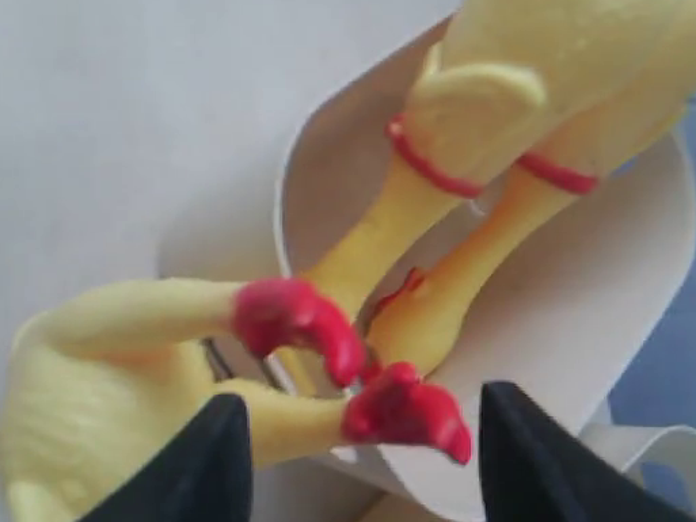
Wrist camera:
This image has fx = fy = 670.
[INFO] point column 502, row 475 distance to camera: 10 centimeters.
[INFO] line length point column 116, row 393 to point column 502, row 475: 14 centimeters.
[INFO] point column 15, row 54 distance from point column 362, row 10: 21 centimeters.
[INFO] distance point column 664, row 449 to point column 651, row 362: 29 centimeters.
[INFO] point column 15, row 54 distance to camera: 31 centimeters.
